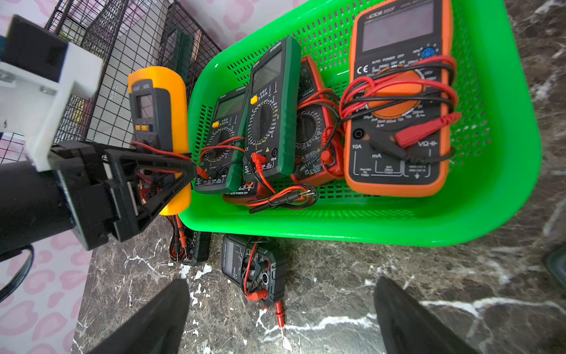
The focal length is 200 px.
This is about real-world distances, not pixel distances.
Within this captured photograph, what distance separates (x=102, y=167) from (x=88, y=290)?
694 mm

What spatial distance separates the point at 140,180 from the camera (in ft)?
0.559

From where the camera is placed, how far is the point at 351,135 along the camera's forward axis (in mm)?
182

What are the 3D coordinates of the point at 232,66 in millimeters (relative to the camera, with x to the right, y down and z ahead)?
(-81, -174, 333)

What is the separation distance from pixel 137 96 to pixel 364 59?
0.743 feet

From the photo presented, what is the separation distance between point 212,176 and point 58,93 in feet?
0.535

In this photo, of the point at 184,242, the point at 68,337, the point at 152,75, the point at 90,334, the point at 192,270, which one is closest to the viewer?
the point at 152,75

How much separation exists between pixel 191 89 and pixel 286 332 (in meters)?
0.401

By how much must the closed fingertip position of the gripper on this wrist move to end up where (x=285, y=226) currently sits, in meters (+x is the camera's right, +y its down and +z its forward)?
(0.004, -0.006, 0.101)

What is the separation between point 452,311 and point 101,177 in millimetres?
331

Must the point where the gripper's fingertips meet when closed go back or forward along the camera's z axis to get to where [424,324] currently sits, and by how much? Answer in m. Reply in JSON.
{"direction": "back", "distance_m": 0.029}

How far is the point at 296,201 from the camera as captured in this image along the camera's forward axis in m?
0.240

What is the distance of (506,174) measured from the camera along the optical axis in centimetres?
12.8

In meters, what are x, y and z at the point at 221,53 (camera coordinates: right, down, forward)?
(-0.097, -0.190, 0.327)

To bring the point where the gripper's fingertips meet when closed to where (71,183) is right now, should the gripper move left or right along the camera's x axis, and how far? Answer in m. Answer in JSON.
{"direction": "left", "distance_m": 0.141}

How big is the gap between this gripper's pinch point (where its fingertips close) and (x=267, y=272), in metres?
0.164

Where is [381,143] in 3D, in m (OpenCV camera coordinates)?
(0.083, -0.026, 0.163)

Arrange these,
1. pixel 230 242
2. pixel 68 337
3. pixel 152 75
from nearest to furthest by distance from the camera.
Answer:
pixel 152 75, pixel 230 242, pixel 68 337

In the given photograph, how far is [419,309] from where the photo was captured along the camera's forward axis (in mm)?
73

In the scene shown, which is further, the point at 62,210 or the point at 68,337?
the point at 68,337

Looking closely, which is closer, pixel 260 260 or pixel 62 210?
pixel 62 210

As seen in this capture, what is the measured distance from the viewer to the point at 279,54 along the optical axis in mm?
253

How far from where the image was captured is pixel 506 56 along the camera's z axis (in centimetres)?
13.8

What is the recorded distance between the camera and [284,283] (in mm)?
255

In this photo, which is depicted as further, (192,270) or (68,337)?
(68,337)

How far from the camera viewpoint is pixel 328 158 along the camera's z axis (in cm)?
22.0

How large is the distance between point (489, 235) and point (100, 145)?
1.169ft
